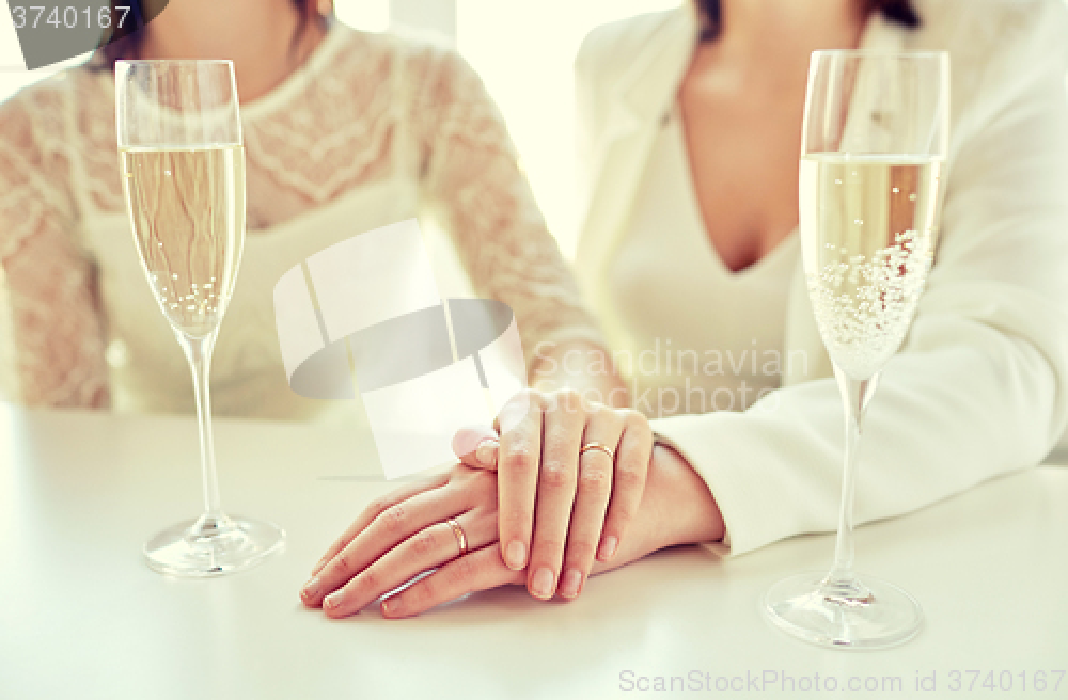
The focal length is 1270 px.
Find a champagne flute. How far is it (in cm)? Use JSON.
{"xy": [866, 287], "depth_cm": 47.3}
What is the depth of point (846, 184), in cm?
46.5
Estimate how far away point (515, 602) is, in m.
0.520
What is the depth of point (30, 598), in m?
0.529
